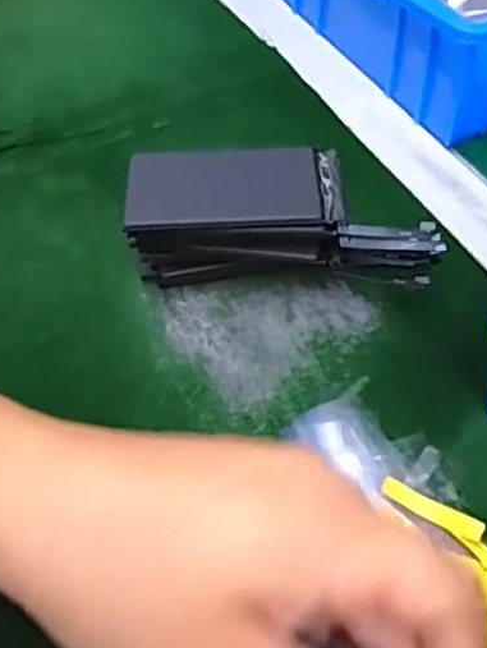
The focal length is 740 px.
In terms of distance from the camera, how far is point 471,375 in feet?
1.07

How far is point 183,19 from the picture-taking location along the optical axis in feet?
1.62

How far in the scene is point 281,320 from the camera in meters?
0.34

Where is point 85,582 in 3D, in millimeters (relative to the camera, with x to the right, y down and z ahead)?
(-35, 56, 177)

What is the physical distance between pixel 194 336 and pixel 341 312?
0.225 ft

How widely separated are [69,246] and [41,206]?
34 millimetres

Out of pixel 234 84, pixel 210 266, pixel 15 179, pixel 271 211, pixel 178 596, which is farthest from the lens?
pixel 234 84

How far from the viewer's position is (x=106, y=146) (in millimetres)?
414

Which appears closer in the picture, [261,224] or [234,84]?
[261,224]

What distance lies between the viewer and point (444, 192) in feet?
1.27

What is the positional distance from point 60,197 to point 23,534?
24.3 cm

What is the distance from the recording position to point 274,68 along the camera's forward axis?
1.502 ft

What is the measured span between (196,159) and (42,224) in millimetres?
104

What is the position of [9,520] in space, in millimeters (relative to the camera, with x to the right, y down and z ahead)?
(-55, 45, 183)

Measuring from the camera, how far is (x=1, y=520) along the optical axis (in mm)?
184

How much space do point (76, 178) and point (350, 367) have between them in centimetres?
18.2

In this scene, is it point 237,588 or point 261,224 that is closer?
point 237,588

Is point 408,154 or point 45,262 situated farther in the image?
point 408,154

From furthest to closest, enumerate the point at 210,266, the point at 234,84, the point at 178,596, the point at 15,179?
the point at 234,84
the point at 15,179
the point at 210,266
the point at 178,596

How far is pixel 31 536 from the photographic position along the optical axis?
0.18 metres

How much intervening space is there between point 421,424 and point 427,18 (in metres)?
0.20

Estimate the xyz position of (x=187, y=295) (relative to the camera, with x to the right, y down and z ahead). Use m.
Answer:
(-0.027, -0.014, 0.353)

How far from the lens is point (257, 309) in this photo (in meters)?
0.35
